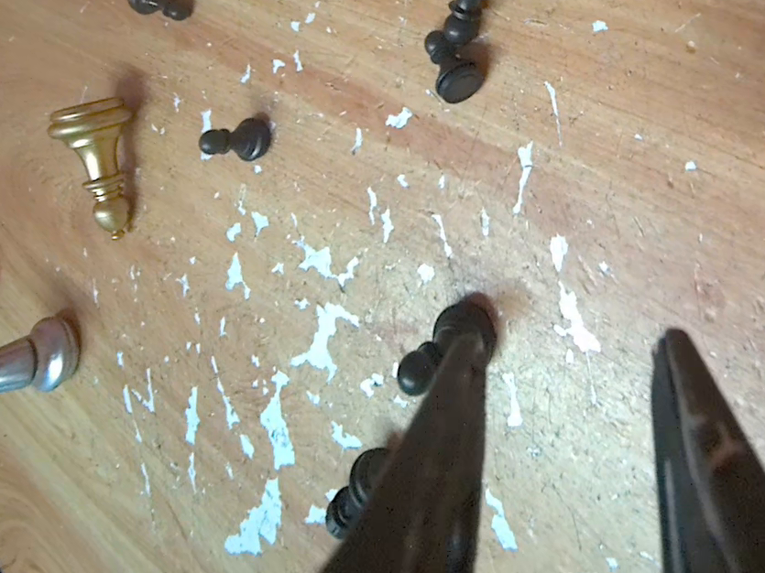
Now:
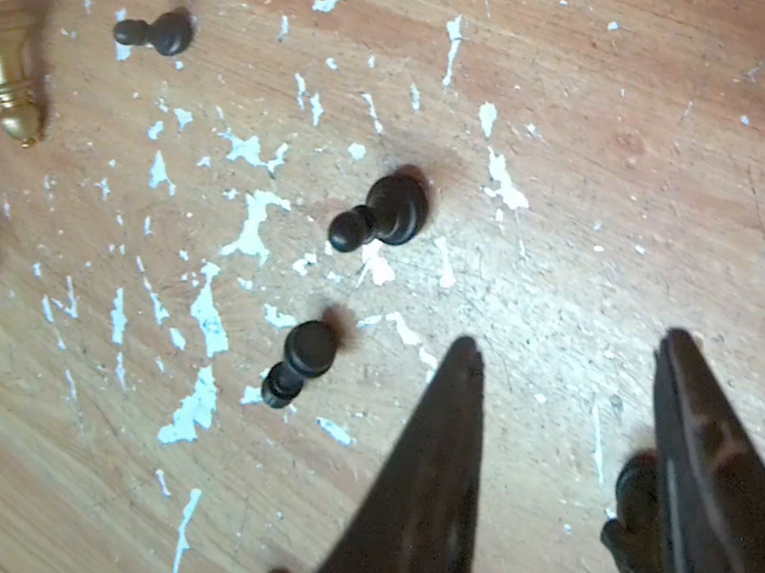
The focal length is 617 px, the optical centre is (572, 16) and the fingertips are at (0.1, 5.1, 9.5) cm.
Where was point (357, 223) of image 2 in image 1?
[425, 363]
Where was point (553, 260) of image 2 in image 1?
[627, 412]
